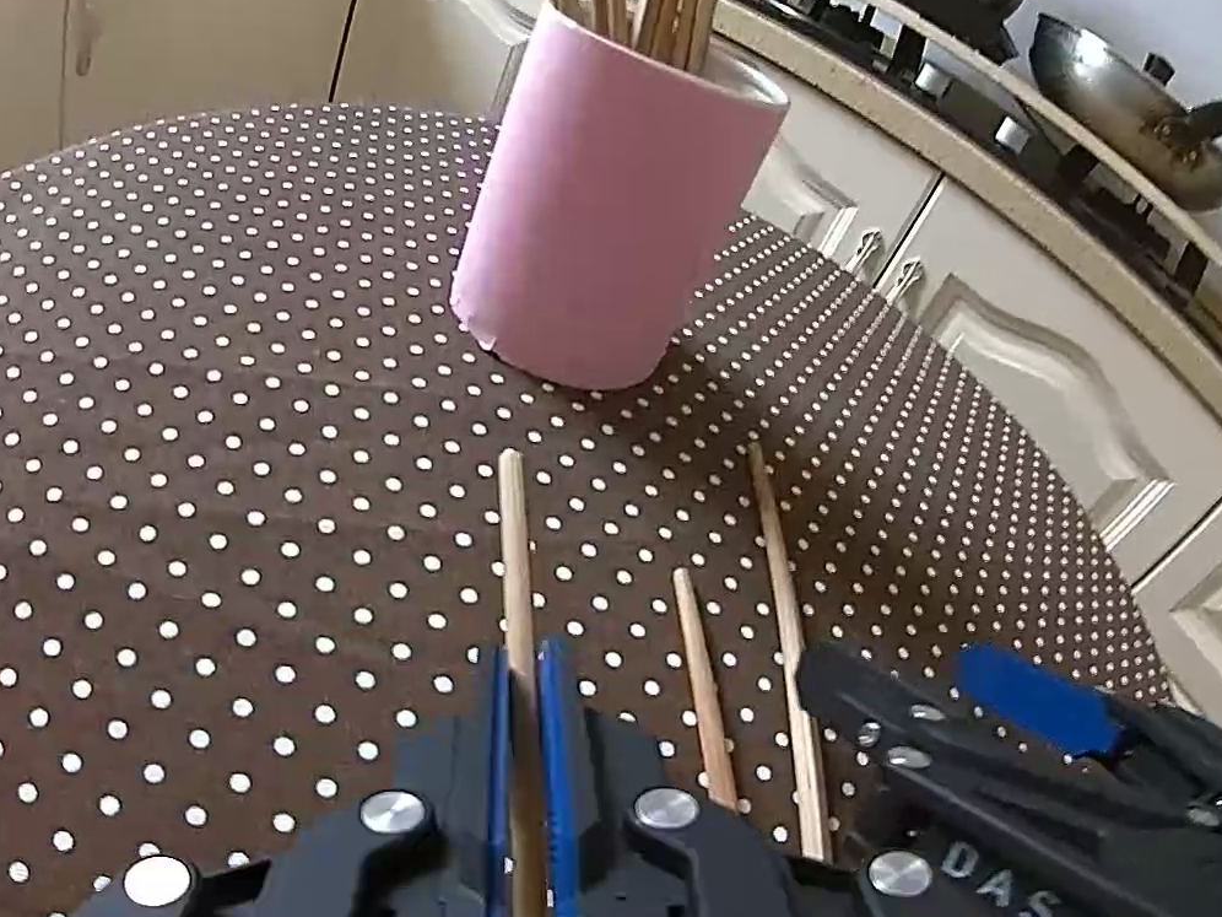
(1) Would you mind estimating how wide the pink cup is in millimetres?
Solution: 77 millimetres
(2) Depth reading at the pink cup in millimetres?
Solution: 197 millimetres
